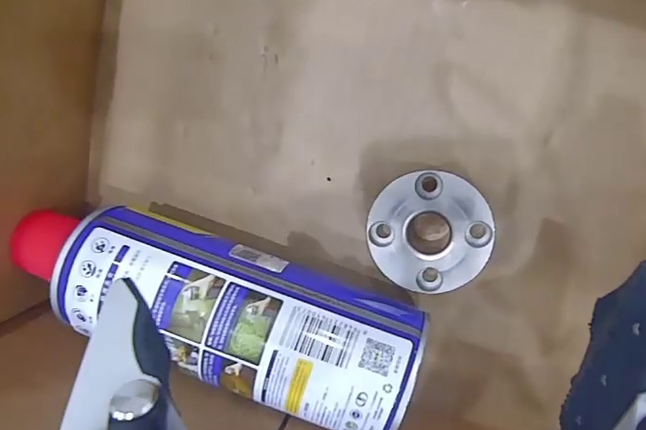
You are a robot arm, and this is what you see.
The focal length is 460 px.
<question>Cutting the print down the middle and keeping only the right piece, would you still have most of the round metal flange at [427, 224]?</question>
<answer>yes</answer>
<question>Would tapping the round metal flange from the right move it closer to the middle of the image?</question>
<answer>yes</answer>
